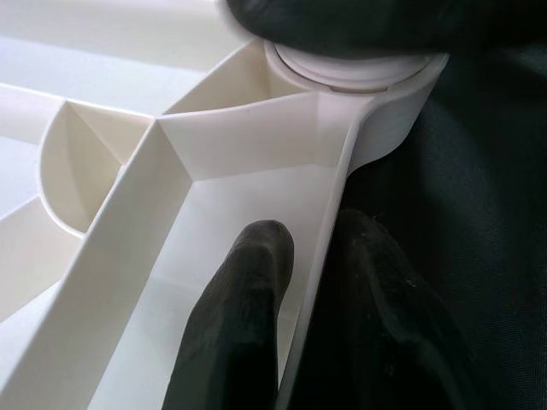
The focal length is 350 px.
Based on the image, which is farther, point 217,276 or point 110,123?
point 110,123

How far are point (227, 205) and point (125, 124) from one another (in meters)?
0.049

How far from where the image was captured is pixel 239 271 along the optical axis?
68 millimetres

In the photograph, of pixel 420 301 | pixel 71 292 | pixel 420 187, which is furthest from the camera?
pixel 420 187

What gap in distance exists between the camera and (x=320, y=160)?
5.14 inches

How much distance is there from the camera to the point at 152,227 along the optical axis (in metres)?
0.122

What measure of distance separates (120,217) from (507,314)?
0.118 metres

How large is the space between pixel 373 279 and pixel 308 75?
0.067 m

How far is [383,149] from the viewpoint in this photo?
12.5 centimetres

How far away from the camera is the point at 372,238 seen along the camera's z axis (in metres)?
0.076

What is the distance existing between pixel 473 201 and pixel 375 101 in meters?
0.053

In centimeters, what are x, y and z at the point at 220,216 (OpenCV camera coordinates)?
(-2.2, 0.5, 13.7)

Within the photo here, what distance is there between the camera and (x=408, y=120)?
0.114 meters

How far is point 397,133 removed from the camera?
11.9 centimetres

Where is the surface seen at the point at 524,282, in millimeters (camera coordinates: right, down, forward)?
(75, 24, 105)

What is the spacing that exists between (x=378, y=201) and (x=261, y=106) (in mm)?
54

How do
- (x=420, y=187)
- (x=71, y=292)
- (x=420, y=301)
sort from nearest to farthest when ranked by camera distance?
1. (x=420, y=301)
2. (x=71, y=292)
3. (x=420, y=187)

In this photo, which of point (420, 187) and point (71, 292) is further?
point (420, 187)

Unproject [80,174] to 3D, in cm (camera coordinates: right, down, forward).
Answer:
(-7.5, -1.1, 13.2)

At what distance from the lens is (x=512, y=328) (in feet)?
0.323

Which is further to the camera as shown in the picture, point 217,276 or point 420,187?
point 420,187

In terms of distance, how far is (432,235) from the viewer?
0.382ft

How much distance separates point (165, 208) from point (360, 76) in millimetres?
82
